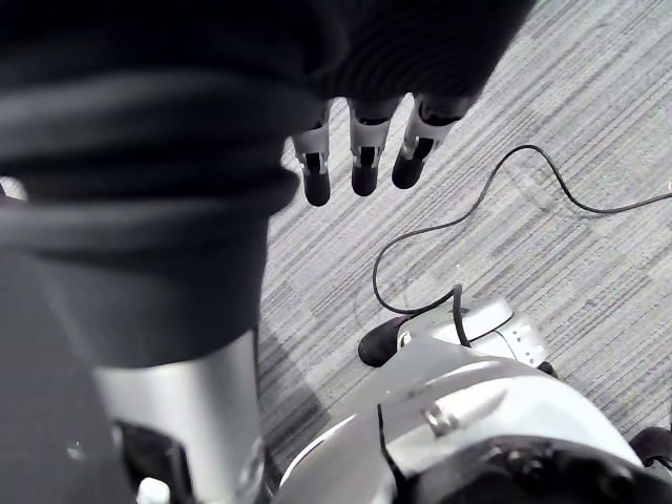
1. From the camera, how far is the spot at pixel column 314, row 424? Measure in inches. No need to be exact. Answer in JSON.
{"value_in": 25}
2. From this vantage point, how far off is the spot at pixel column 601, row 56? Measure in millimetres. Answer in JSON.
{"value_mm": 579}
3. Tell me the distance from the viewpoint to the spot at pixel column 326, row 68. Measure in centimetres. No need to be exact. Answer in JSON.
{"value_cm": 6}
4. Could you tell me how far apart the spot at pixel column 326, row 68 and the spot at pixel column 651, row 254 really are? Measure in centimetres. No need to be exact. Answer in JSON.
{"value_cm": 71}
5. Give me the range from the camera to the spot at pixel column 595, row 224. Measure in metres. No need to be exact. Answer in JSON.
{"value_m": 0.55}
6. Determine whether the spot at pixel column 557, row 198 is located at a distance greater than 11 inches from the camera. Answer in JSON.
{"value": true}
